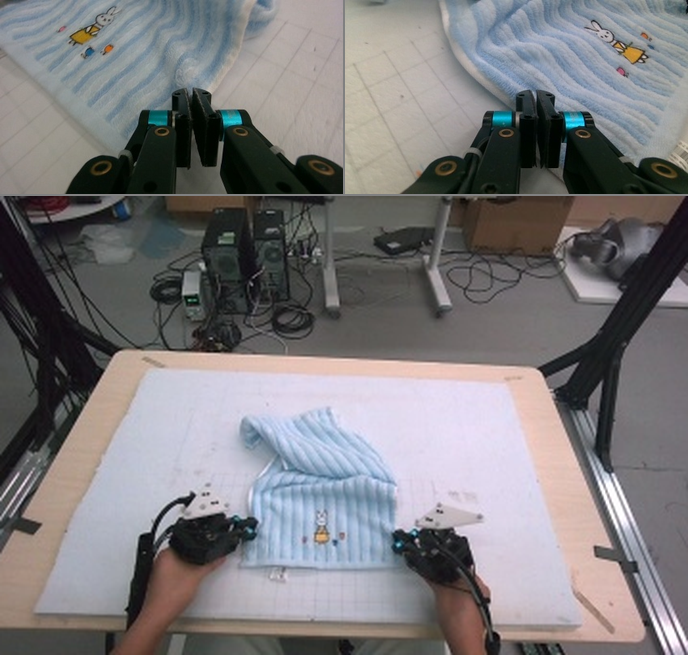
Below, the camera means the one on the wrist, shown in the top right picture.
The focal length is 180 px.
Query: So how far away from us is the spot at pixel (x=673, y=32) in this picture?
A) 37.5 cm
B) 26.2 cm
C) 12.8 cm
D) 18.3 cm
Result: D
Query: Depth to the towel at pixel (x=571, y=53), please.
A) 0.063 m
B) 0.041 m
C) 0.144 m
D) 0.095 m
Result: C
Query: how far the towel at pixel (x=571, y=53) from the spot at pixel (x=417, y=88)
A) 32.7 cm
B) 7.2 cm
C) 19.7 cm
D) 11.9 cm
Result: D
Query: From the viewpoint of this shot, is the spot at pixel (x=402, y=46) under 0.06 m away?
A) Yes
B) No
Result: B
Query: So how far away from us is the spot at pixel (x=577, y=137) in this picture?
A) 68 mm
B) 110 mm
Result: A
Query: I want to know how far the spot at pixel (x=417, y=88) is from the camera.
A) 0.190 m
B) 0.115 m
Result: B
